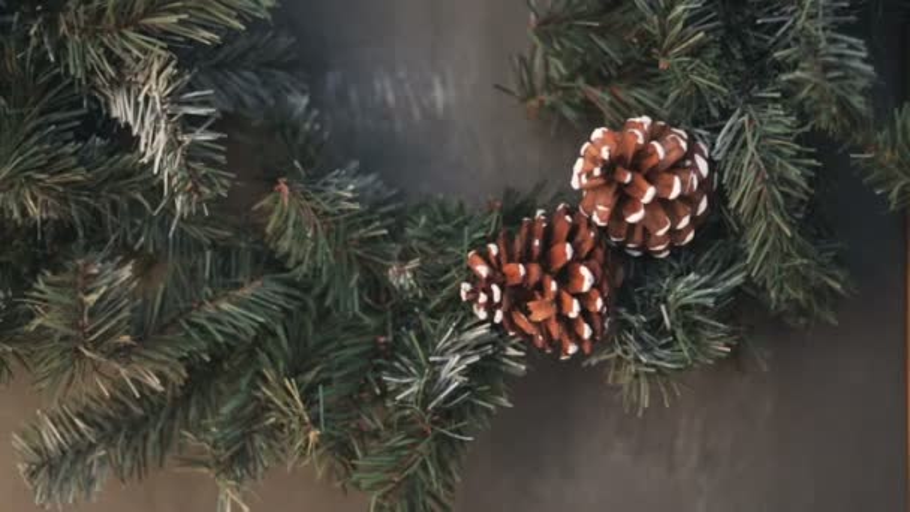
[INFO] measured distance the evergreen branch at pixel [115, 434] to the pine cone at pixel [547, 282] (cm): 18.1
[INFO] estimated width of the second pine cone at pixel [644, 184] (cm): 5.3
